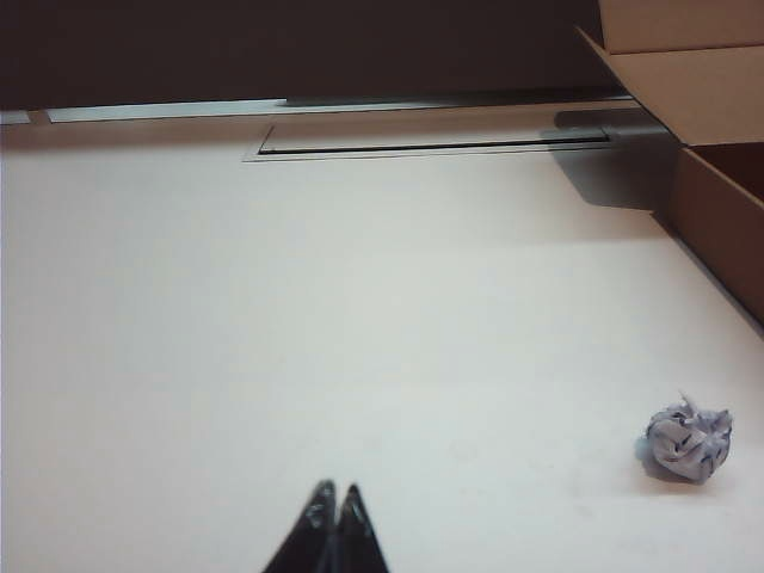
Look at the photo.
In the photo, the box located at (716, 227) is found to the right of the gripper.
I need to move sideways to line up with the paper ball, and the move is 13.5 cm right.
